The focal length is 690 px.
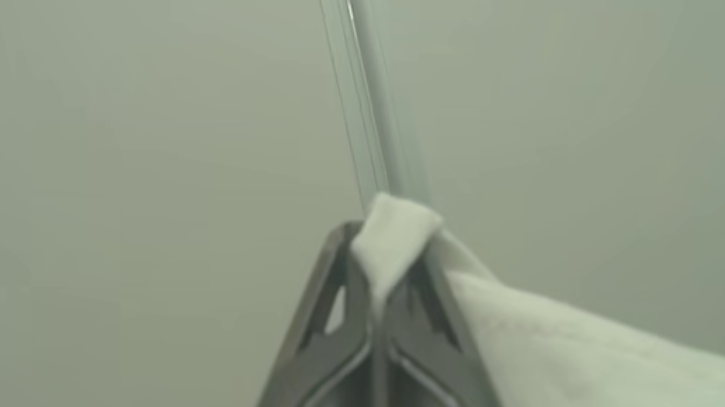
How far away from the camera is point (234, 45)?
1.866ft

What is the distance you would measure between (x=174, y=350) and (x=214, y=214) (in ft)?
0.35

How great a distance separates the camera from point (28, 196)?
50.0 centimetres

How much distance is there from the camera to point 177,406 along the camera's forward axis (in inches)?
19.54

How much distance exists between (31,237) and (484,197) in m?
0.36

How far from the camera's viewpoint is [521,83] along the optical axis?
625mm

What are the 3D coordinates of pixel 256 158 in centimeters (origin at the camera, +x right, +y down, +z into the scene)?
(-8.3, -3.6, 55.3)

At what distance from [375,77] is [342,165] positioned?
85mm

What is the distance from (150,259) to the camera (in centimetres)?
51.5

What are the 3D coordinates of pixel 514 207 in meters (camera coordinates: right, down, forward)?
(0.135, 0.003, 0.598)

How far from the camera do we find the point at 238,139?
1.811ft

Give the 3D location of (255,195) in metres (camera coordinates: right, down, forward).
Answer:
(-0.084, -0.007, 0.546)

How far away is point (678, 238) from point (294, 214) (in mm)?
363

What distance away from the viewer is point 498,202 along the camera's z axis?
594 millimetres

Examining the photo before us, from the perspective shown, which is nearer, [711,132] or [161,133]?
[161,133]

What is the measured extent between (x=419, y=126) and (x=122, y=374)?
0.30 meters

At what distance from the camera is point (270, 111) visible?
565 millimetres

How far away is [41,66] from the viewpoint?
0.52 metres

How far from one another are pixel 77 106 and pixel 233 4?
15.2 cm
